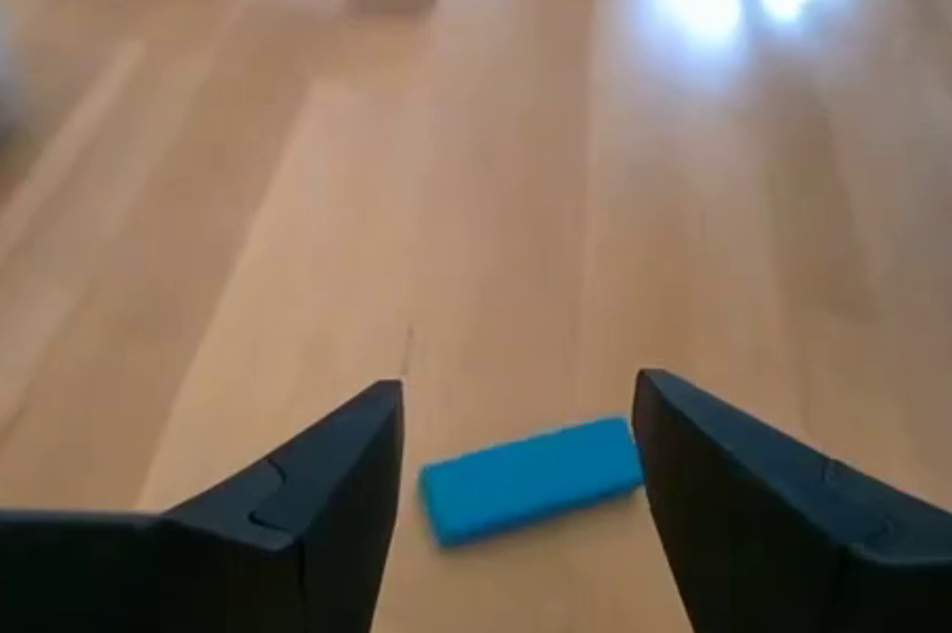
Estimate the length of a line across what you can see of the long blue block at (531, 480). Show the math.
Physical size ≈ 2.6 cm
Opposite edges: (519, 441), (543, 517)
Size in pixels = √((543 - 519)² + (517 - 441)²) = 80 px
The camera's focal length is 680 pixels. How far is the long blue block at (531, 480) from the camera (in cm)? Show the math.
Distance from the camera = focal length · physical size / size in pixels = 680 · 2.6 / 80 = 22.1 cm
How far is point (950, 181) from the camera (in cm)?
37.3
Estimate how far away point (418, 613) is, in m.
0.210
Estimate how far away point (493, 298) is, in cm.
28.0
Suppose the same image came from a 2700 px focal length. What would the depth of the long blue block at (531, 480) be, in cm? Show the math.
Distance from the camera = focal length · physical size / size in pixels = 2700 · 2.6 / 80 = 87.8 cm
